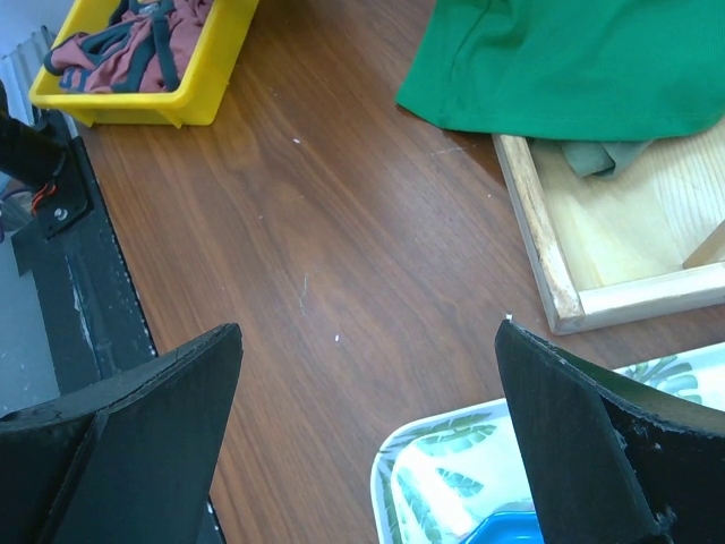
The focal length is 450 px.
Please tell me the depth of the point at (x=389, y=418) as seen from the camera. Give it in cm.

34.3 cm.

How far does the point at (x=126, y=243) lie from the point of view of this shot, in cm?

48.8 cm.

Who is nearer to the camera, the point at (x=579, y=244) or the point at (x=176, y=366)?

The point at (x=176, y=366).

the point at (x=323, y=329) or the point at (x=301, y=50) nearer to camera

The point at (x=323, y=329).

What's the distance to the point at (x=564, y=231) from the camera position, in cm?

33.5 cm.

